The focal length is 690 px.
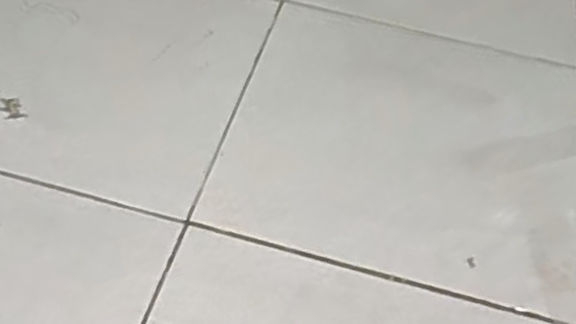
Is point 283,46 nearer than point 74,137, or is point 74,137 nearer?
point 74,137

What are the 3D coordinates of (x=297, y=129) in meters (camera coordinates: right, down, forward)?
(0.010, -0.035, 0.786)

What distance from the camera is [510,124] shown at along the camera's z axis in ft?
2.674

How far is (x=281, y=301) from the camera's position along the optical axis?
2.011 feet

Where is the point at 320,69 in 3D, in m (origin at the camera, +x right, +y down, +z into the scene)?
(0.038, -0.109, 0.847)

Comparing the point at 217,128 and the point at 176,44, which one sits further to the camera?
the point at 176,44

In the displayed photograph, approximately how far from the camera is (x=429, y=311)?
62.9cm

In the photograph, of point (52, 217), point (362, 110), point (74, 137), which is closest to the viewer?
point (52, 217)

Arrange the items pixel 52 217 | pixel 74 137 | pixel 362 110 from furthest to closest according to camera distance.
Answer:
pixel 362 110, pixel 74 137, pixel 52 217

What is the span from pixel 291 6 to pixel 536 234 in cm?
42.6

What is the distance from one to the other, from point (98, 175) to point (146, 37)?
23.2 cm

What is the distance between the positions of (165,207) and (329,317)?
201mm

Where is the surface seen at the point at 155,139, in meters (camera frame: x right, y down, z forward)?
(-0.146, -0.023, 0.746)

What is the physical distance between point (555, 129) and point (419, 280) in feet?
0.964

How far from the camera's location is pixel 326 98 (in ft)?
2.683

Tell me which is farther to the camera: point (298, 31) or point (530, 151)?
point (298, 31)

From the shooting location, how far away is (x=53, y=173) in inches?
27.51

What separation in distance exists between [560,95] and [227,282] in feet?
1.640

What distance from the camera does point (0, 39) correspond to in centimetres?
80.9

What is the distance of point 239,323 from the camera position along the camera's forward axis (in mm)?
599

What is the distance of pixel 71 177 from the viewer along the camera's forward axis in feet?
2.294

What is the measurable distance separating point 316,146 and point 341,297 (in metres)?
0.209

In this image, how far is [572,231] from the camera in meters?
0.723
